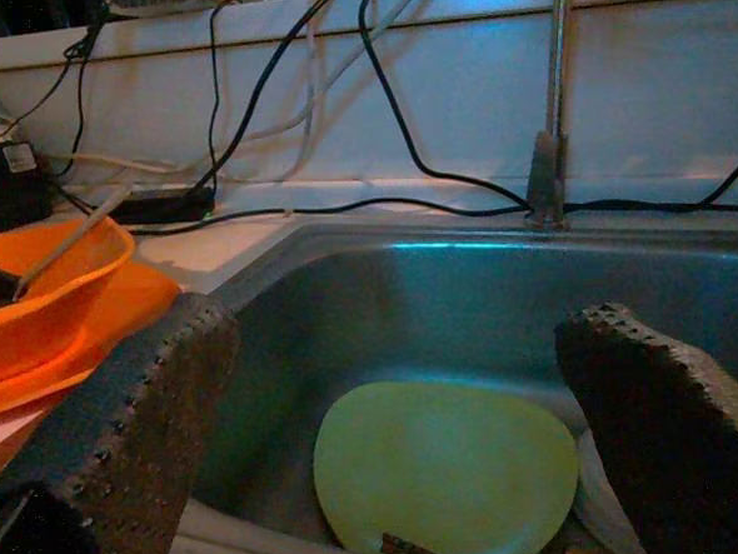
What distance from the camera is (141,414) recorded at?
0.06 metres

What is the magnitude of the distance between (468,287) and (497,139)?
164 mm

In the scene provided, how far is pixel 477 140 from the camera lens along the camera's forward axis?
1.775 feet

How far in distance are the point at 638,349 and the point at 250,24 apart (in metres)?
0.58

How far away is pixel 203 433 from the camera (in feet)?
0.27

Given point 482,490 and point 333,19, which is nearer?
point 482,490

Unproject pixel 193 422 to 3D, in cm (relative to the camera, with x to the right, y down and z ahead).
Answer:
(-2.8, 2.3, 7.8)

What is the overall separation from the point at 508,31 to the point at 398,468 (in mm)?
423

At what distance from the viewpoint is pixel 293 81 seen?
0.56m

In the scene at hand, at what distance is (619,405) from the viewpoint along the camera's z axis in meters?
0.08

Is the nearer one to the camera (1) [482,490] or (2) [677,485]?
(2) [677,485]

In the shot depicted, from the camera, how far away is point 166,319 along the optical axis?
8.1cm

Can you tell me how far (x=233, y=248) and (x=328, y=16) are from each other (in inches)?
10.33

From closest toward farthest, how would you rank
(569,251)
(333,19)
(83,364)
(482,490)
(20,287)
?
(83,364), (20,287), (482,490), (569,251), (333,19)

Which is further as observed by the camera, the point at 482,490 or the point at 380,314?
the point at 380,314

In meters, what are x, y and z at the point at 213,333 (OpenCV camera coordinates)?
(-0.028, 0.010, 0.089)

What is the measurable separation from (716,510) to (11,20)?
923 mm

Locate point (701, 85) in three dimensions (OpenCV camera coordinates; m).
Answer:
(0.310, -0.179, 0.466)

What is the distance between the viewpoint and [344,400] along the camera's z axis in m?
0.52

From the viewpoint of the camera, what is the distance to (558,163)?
18.60 inches

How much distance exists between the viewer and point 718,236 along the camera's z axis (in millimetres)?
444

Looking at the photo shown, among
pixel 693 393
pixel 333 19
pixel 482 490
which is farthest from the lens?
pixel 333 19

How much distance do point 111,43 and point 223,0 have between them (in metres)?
0.17
